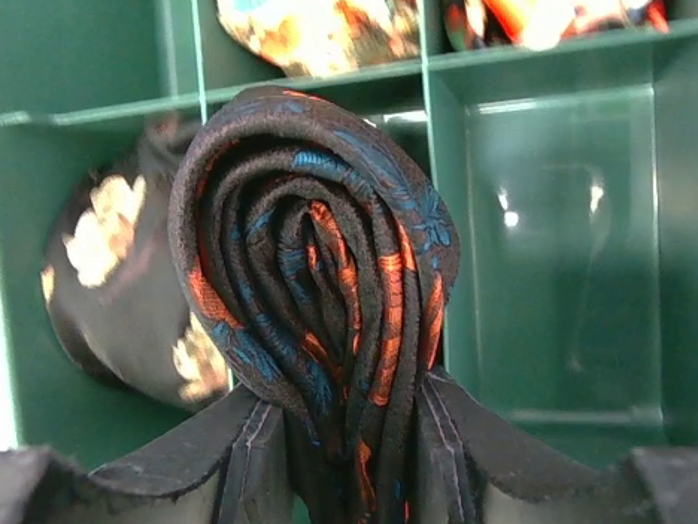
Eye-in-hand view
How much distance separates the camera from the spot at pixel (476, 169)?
About 19.2 cm.

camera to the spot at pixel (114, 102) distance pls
About 19.6 cm.

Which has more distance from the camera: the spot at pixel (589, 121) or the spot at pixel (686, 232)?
The spot at pixel (589, 121).

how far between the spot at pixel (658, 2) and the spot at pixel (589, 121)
About 4.8 cm.

